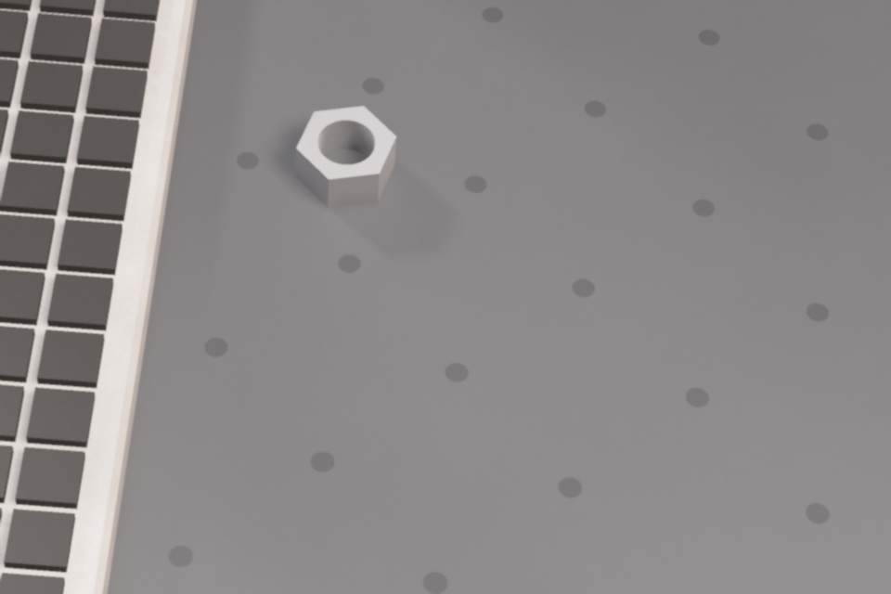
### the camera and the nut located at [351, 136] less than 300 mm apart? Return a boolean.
false

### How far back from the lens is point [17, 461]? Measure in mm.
673

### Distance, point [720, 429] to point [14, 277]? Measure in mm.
200

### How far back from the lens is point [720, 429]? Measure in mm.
709

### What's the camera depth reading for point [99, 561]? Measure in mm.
657

